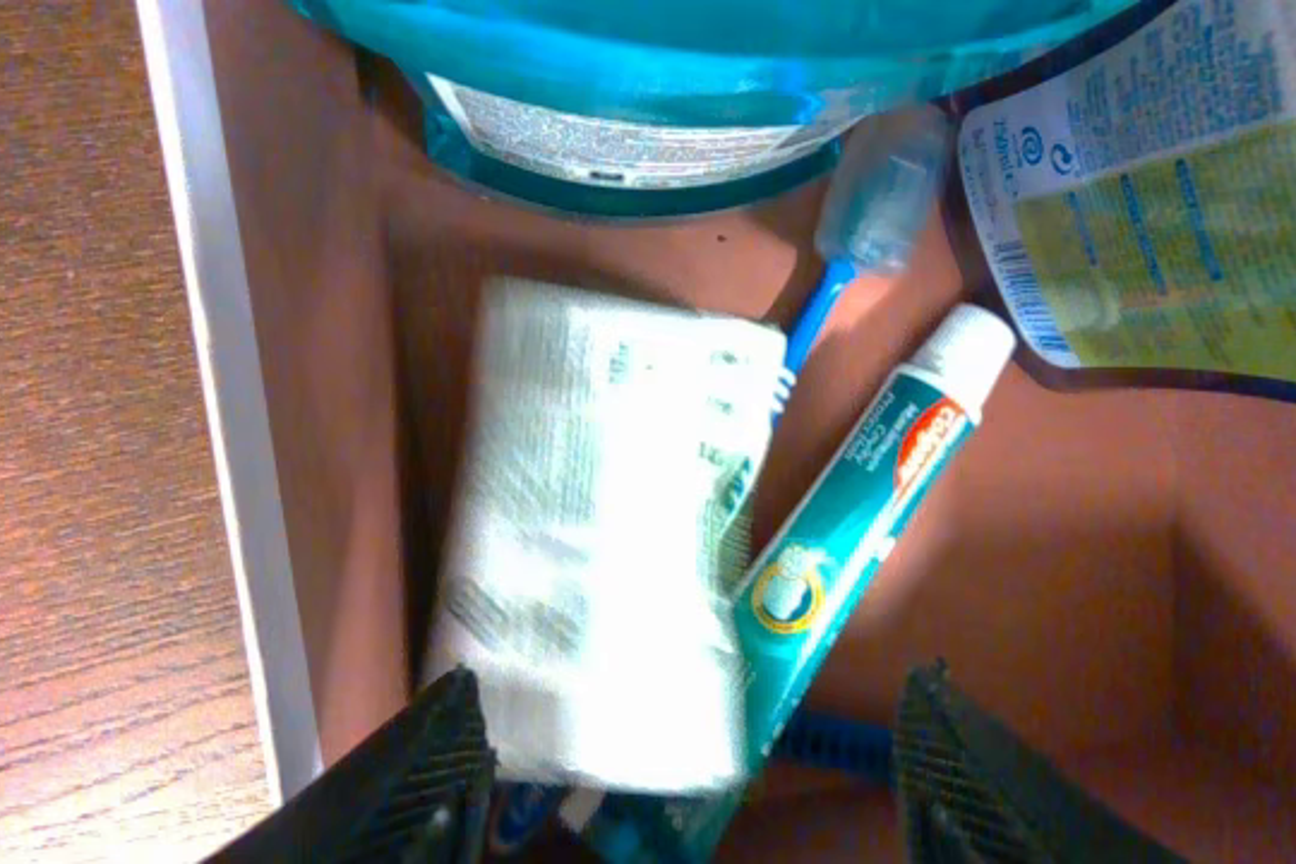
A curtain is raised over the photo from its bottom edge. Which of the white cap at (966, 351) or the toothpaste tube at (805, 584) gets covered first?

the toothpaste tube

If this photo were flipped top to bottom, which half would the white cap at (966, 351) appear in, right or left?

right

If I flick the white cap at (966, 351) sideways toward whichever left-or-right border of the image is farthest, does it go left or right?

left

